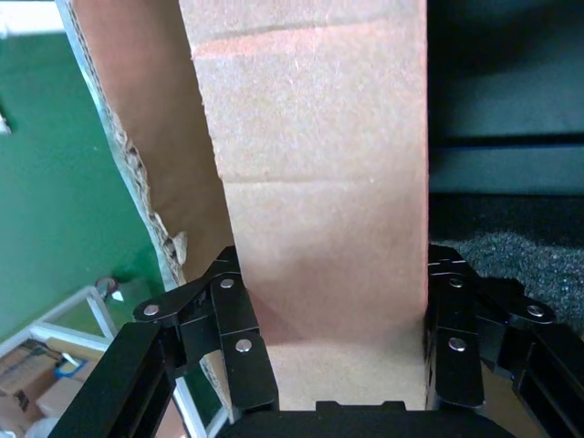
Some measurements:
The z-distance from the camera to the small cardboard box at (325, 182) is 11.0 cm.
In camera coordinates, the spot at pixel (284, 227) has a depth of 11.8 cm.
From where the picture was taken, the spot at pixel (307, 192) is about 11.2 cm away.
